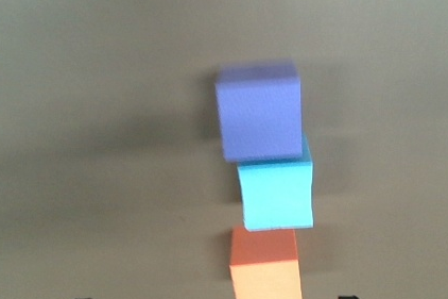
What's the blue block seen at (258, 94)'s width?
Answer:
6.0 cm
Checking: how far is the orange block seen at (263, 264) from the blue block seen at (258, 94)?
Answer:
16.2 cm
